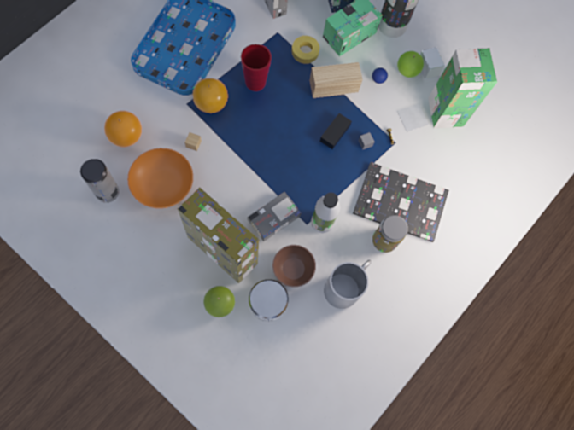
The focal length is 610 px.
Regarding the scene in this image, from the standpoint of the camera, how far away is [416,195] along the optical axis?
1.392m

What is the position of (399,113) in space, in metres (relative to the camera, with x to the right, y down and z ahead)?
(0.272, -0.245, 1.467)

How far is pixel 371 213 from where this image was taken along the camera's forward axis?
1.372 m

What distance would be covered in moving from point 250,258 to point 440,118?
56.6 cm

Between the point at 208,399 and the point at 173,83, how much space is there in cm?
73.3

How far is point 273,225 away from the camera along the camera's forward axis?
4.385 ft

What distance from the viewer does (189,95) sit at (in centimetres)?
145.1

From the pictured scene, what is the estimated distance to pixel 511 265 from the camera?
6.974ft

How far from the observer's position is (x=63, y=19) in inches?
58.85

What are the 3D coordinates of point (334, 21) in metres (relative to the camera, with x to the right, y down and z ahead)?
(0.113, -0.462, 1.449)

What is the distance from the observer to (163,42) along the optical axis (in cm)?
148.8

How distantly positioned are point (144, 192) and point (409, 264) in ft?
2.014

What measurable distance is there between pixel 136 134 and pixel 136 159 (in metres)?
0.056

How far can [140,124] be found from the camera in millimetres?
1370

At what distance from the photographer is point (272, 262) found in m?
1.305

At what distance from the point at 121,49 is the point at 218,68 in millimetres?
239

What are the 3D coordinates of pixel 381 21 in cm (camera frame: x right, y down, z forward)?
(23.5, -48.2, 151.1)

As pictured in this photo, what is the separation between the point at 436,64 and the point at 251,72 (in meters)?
0.451
